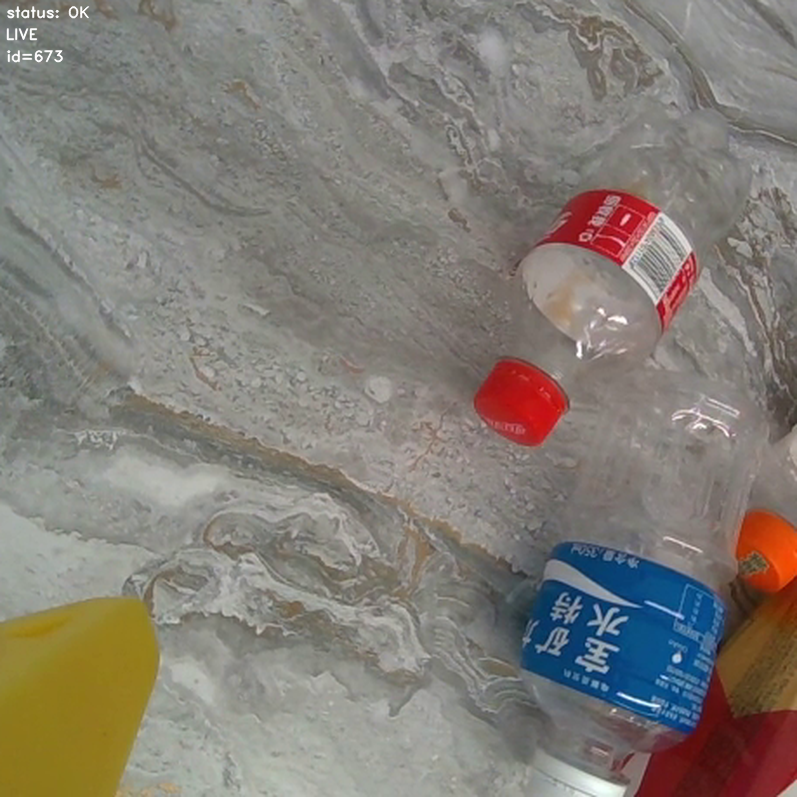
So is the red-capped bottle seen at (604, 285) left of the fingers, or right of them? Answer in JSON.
{"value": "right"}
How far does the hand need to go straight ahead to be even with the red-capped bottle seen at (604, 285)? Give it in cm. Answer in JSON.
{"value_cm": 16.0}
